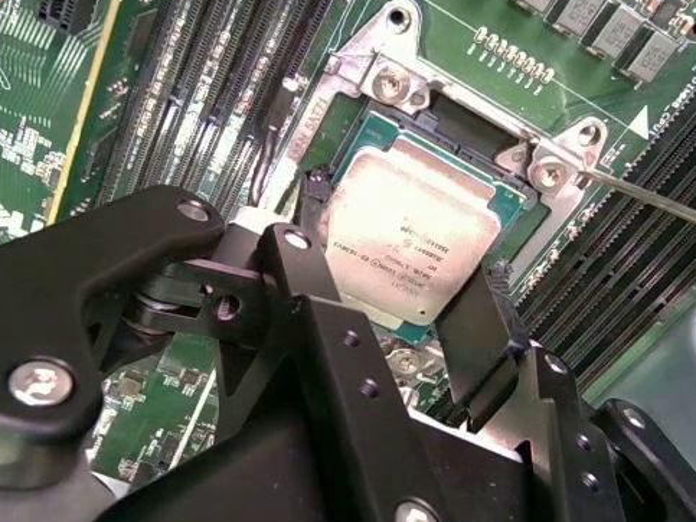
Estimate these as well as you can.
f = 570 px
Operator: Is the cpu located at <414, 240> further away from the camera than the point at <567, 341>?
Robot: No
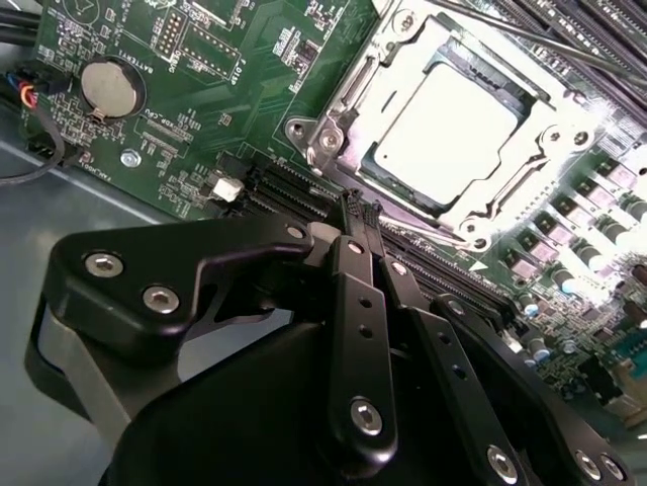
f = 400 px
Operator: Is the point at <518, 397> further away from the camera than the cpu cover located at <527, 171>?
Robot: No
